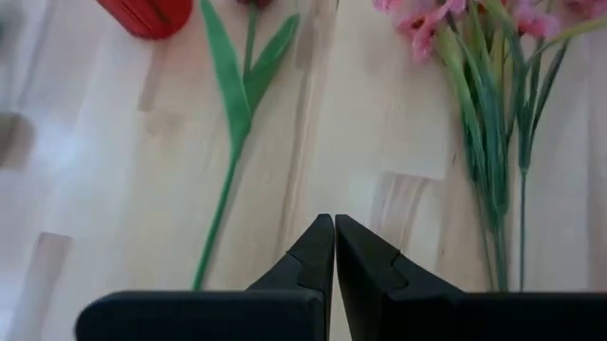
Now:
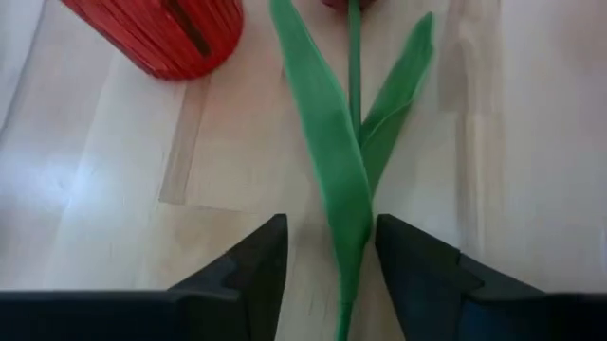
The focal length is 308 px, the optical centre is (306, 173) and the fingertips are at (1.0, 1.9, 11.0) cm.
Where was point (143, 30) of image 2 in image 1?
[127, 5]
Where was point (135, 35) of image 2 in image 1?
[122, 8]
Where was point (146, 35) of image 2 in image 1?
[129, 8]
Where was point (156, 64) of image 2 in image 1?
[135, 28]
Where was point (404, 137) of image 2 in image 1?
[274, 82]
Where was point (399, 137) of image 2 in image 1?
[270, 83]
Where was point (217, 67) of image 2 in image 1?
[175, 33]
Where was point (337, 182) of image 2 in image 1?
[231, 100]
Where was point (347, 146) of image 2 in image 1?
[237, 82]
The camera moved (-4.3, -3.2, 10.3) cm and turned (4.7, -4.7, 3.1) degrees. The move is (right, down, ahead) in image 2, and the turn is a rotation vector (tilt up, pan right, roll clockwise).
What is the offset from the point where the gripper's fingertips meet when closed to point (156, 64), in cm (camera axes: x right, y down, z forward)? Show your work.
Same point in image 1: (135, 28)
Lens distortion: small
Without the rotation = (135, 28) rotated by (-4.7, 4.7, -3.1) degrees = (165, 71)
Parallax in x = 165 - 156 = 9 px, too small to triangulate
Depth by eye ≈ 12.7 cm
Right of the camera = (x - centre x) · depth / focal length = (156 - 306) · 12.7 / 308 = -6.2 cm
Down from the camera = (y - centre y) · depth / focal length = (64 - 173) · 12.7 / 308 = -4.5 cm
Offset = (right, down, depth) - fingertips = (-6.2, -4.5, 12.7) - (1.0, 1.9, 11.0) = (-7.2, -6.4, 1.7) cm
If I closed now, would that point be between the fingertips? no
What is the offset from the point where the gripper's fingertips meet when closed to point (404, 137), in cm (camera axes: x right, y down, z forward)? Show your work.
Same point in image 1: (274, 82)
Lens distortion: small
Without the rotation = (274, 82) rotated by (-4.7, 4.7, -3.1) degrees = (296, 110)
Parallax in x = 296 - 404 = -108 px
Pixels from centre = 296 - 306 = -10 px
Depth = (focal length · move right - pixels from centre · move ahead) / parallax = (308 · (-4.3) - (-10) · 10.3) / (-108) = (-1324.4 - (-103)) / (-108) = -1221.4 / (-108) = 11.3 cm
Right of the camera = (x - centre x) · depth / focal length = (404 - 306) · 11.3 / 308 = 3.6 cm
Down from the camera = (y - centre y) · depth / focal length = (137 - 173) · 11.3 / 308 = -1.3 cm
Offset = (right, down, depth) - fingertips = (3.6, -1.3, 11.3) - (1.0, 1.9, 11.0) = (2.6, -3.2, 0.3) cm
If I closed now, would that point be between the fingertips? no
